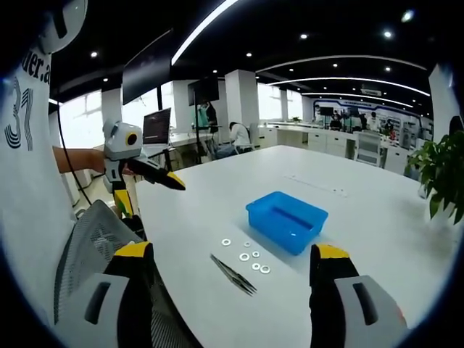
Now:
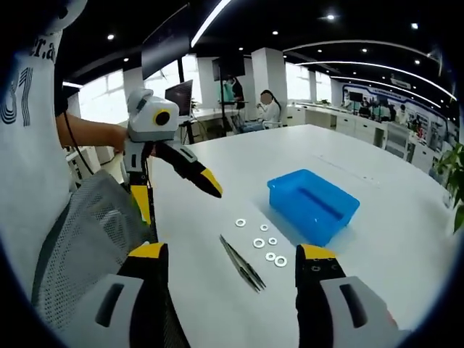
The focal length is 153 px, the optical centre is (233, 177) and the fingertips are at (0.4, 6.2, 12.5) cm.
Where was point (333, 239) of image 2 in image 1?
[307, 247]
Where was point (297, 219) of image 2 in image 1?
[275, 234]
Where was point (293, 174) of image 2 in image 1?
[267, 196]
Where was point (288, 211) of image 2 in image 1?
[266, 228]
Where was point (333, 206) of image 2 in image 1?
[304, 219]
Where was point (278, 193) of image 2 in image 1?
[256, 214]
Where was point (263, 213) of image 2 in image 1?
[245, 232]
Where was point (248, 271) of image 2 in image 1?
[239, 279]
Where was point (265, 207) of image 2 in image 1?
[246, 227]
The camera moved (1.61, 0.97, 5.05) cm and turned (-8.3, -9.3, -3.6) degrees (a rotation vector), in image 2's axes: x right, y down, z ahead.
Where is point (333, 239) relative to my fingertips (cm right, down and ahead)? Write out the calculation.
Same point in image 1: (307, 247)
Lens distortion: too large to triangulate
Estimated depth ≈ 21.8 cm
Right of the camera ≈ 18.0 cm
Down from the camera ≈ 11.3 cm
Offset = (right, down, depth) - fingertips = (18.0, 11.3, 21.8) - (0.4, 6.2, 12.5) = (17.6, 5.1, 9.3) cm
Between the fingers? no
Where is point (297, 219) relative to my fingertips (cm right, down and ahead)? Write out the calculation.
Same point in image 1: (275, 234)
Lens distortion: small
Corrected for the turn = (275, 234) rotated by (8.3, 9.3, 3.6) degrees = (298, 216)
Parallax in y = 216 - 219 = -3 px, too small to triangulate
Estimated depth ≈ 24.8 cm
Right of the camera ≈ 11.3 cm
Down from the camera ≈ 7.5 cm
Offset = (right, down, depth) - fingertips = (11.3, 7.5, 24.8) - (0.4, 6.2, 12.5) = (10.9, 1.3, 12.3) cm
Between the fingers? no
